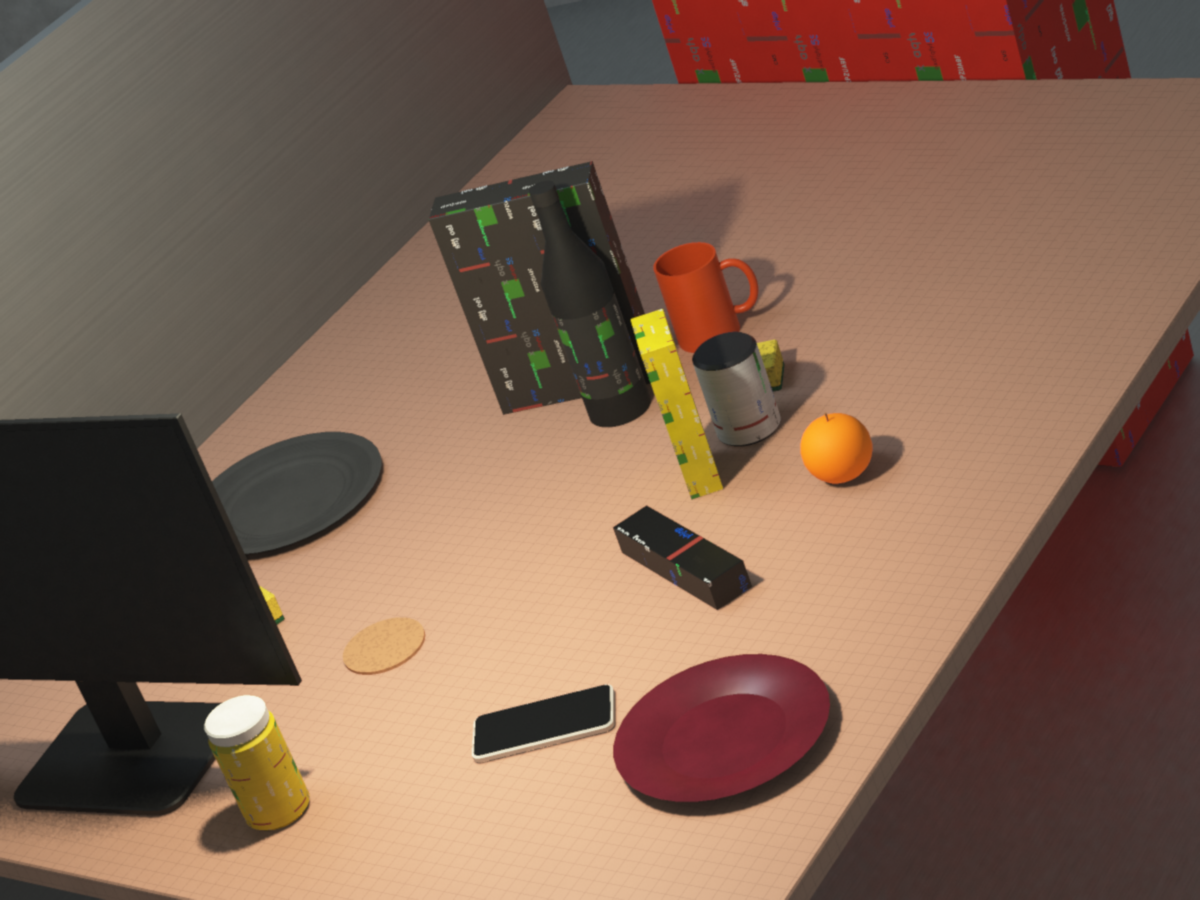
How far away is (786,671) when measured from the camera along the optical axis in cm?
273.2

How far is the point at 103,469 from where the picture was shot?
2.71 meters

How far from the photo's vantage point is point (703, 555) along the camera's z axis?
114.23 inches

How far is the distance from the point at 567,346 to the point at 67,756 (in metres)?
0.72

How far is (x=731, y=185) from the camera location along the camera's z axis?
3661 millimetres

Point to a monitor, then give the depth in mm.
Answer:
(124,604), 2816 mm

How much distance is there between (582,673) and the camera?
2856 mm

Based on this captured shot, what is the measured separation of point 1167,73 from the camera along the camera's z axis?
201.40 inches

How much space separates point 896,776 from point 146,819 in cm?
119.4

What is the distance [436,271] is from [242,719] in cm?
109.9

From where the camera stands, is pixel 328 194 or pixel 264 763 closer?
pixel 264 763

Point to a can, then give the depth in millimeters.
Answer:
(736, 389), 3078 millimeters

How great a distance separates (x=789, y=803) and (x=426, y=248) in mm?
1395

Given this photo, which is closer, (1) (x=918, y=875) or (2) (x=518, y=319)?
(2) (x=518, y=319)

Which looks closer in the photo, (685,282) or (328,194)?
(685,282)

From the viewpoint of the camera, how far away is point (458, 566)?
10.152 feet

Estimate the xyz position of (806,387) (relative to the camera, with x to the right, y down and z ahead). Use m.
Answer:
(0.235, -0.071, 3.186)

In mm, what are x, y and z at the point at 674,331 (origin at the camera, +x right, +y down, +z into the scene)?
(89, -141, 3342)

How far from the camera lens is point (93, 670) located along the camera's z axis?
2900mm
